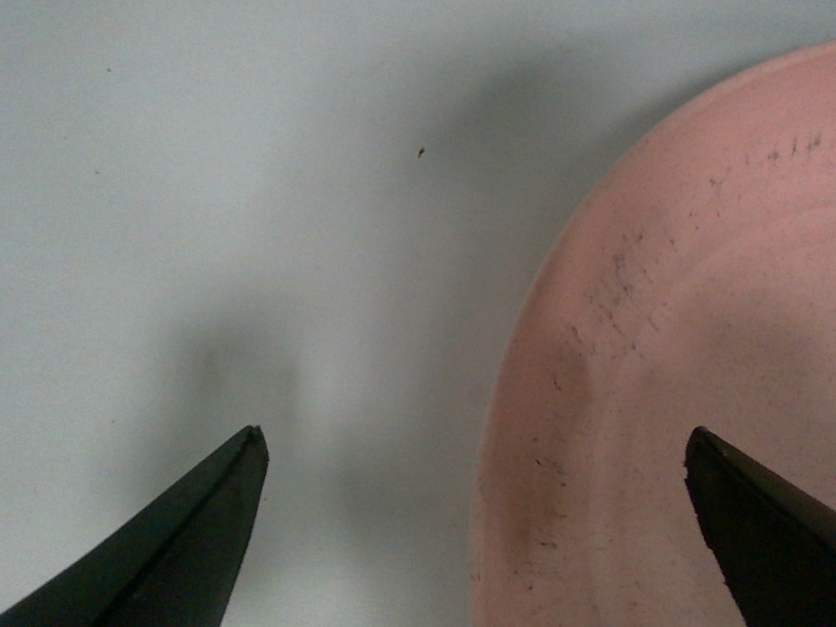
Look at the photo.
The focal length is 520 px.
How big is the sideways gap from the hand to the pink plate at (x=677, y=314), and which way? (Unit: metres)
It's 0.054 m to the right.

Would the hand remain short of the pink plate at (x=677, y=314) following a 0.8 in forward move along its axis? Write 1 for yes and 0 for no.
1

